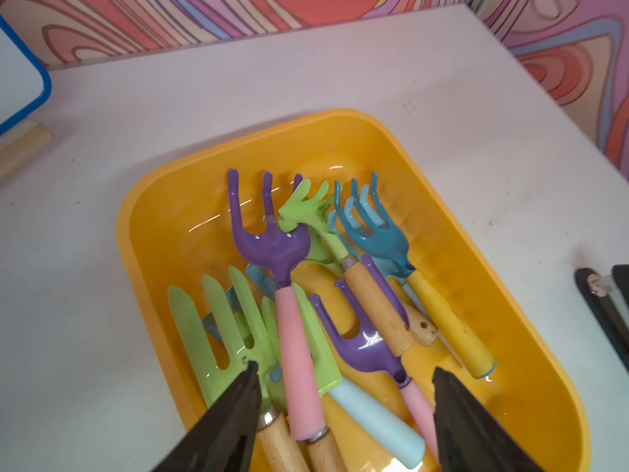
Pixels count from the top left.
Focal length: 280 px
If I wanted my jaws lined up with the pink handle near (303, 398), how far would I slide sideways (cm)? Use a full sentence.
The lateral move that lines the hand up with the pink handle near (303, 398) is 2.9 cm to the left.
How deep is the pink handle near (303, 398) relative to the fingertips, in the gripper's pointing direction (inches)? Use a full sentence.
The along-axis distance from the fingertips to the pink handle near (303, 398) works out to 2.6 in.
